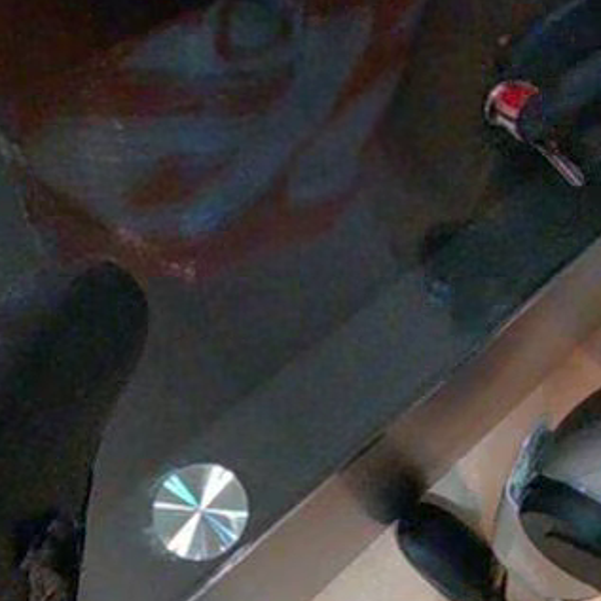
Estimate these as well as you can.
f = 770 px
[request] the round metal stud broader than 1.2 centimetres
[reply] Yes.
